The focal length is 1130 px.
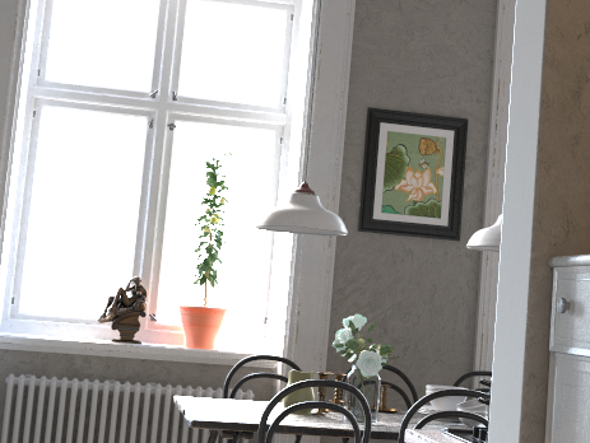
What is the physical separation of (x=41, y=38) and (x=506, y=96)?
2.38 meters

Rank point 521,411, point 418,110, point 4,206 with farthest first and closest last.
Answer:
point 418,110 > point 4,206 > point 521,411

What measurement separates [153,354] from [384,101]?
1682 millimetres

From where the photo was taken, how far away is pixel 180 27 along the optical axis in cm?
585

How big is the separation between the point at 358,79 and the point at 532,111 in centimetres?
343

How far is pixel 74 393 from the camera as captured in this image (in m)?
5.38

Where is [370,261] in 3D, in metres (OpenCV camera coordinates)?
(0.37, 0.20, 5.54)

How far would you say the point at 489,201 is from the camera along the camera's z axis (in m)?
5.63

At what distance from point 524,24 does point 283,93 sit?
3690 millimetres

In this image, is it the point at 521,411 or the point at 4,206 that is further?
the point at 4,206

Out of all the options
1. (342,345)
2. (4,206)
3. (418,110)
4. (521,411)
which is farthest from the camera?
(418,110)

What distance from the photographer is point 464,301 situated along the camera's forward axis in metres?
5.61

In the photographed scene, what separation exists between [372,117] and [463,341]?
3.93 feet

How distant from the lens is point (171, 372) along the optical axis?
18.3ft

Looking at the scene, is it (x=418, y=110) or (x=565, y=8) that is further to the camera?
(x=418, y=110)

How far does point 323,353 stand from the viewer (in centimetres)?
545

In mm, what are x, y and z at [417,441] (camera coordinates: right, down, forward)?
(315, 565, 2921)

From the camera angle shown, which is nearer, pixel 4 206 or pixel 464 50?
pixel 4 206

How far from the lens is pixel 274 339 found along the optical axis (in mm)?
5741

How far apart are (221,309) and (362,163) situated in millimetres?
1001

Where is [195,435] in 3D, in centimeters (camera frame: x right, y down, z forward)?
(-47, 103, 547)

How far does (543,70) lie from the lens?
216 centimetres

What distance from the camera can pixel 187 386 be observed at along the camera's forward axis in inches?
217
